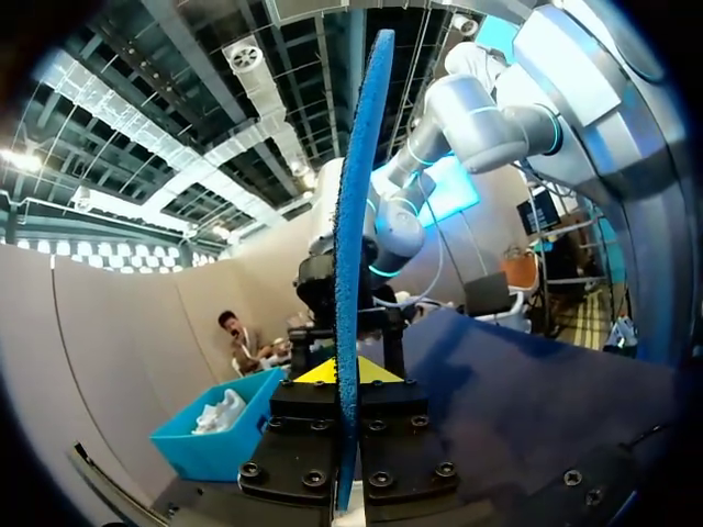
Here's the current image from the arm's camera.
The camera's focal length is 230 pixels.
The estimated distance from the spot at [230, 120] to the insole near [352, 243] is 17.6 ft.
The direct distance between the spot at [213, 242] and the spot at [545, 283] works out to 26.0 ft.
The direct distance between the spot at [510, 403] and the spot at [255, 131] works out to 17.0 ft.
